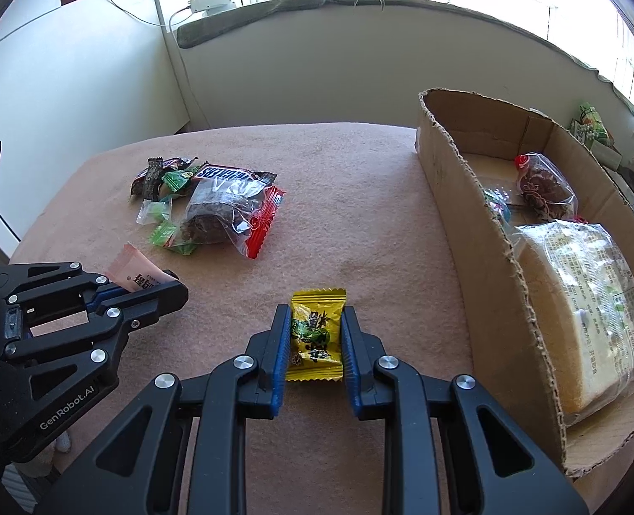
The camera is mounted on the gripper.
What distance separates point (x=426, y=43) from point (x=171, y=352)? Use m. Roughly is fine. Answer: 0.69 m
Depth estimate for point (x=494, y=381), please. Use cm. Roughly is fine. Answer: 8 cm
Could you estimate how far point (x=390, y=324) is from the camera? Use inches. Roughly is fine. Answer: 5 in
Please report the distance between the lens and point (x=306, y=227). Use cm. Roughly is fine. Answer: 17 cm
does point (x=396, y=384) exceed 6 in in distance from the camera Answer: No
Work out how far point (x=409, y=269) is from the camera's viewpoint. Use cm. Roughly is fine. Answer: 14 cm
